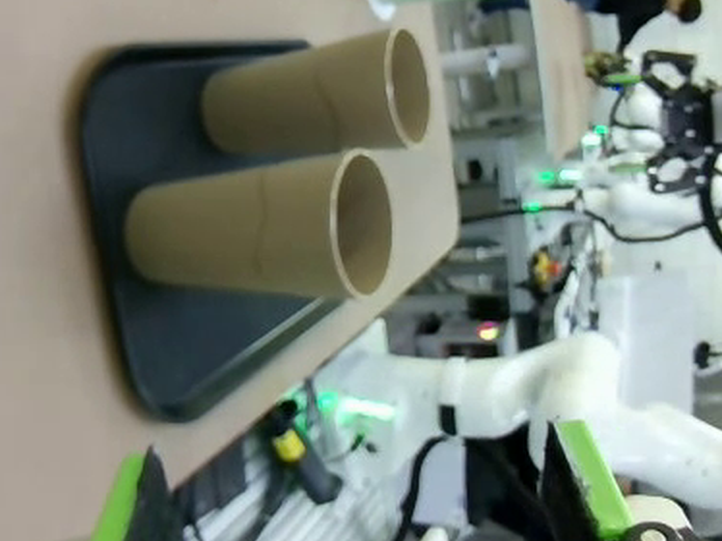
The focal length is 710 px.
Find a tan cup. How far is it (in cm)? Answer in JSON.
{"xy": [296, 227], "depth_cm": 37.2}
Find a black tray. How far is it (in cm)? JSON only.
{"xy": [194, 342], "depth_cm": 50.6}
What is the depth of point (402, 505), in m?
1.22
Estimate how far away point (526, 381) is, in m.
0.90
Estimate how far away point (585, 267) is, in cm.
272.6
